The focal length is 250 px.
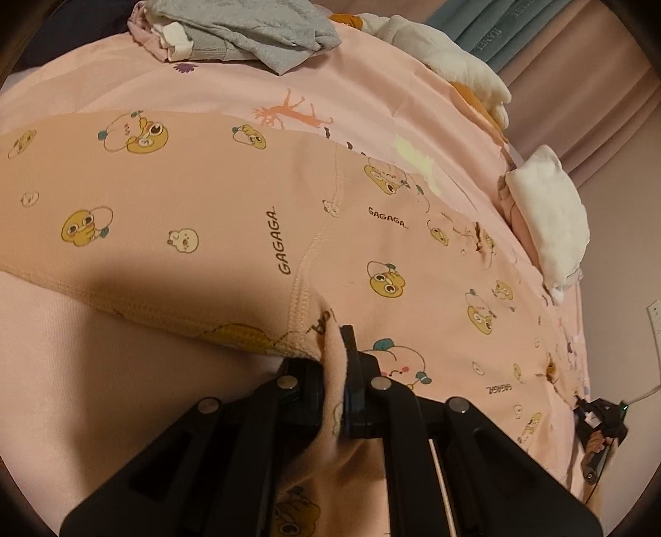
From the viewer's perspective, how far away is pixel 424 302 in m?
0.149

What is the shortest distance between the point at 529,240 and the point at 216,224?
0.503 m

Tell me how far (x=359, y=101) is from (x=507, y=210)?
0.330 meters

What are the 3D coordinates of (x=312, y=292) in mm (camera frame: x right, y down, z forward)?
(-8, 10, 112)

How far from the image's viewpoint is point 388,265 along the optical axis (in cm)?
14.9

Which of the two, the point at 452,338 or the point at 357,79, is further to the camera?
the point at 357,79

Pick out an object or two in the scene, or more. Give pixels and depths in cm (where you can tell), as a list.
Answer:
- folded white cloth (549, 215)
- cream plush toy (450, 54)
- pink printed bedsheet (256, 86): 18.2 cm
- peach duck-print garment (231, 215): 11.0 cm

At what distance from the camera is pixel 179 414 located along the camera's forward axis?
62 mm

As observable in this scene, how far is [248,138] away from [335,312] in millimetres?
122

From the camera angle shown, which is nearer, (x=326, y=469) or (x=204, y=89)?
(x=326, y=469)

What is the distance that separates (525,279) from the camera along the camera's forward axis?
298 mm

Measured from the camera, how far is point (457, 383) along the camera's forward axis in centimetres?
12.2

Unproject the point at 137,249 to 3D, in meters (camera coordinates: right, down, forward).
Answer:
(-0.076, -0.008, 0.077)

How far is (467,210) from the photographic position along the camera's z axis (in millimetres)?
279

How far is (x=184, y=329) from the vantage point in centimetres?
7.7

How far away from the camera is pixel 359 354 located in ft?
0.315

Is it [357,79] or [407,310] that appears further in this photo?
[357,79]

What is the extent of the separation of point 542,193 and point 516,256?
16.1cm
